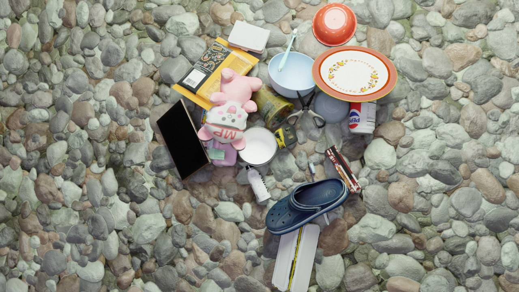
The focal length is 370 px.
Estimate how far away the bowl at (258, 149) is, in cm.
108.5
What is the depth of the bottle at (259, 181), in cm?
110.4
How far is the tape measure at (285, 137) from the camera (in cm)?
108.1
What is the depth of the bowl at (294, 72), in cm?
106.6
